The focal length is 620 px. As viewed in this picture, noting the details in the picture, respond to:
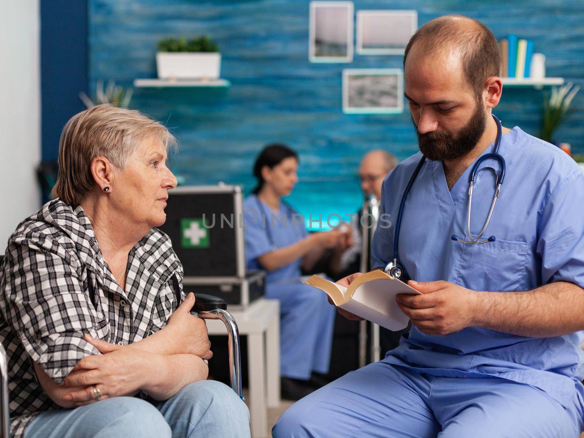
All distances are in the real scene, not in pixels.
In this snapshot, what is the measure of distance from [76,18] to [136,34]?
1.28ft

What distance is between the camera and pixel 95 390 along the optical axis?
1.17 metres

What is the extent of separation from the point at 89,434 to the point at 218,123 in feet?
9.63

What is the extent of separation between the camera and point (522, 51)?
3.63 meters

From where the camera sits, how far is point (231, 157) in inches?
154

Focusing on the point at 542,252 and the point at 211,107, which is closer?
the point at 542,252

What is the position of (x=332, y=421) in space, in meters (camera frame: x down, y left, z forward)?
(0.42, -0.08, 1.29)

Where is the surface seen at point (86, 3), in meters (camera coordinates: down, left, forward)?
(-1.34, 1.27, 3.89)

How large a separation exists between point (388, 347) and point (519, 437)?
165cm

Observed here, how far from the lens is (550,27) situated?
3757 millimetres

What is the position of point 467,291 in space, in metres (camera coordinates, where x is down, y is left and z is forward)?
(0.14, -0.33, 1.19)

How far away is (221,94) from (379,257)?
2.55 m

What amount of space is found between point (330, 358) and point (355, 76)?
1.70 m

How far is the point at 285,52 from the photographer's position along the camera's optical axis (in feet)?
12.7

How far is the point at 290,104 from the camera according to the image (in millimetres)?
3883

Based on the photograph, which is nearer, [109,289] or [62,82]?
[109,289]

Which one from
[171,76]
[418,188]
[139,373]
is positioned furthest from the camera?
[171,76]

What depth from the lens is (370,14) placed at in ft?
12.5

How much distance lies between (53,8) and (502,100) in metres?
2.81

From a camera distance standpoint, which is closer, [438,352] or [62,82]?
[438,352]

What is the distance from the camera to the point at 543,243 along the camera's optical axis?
1250 millimetres

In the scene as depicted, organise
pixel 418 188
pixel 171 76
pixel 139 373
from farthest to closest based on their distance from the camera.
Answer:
pixel 171 76 → pixel 418 188 → pixel 139 373

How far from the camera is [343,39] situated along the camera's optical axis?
12.5 feet
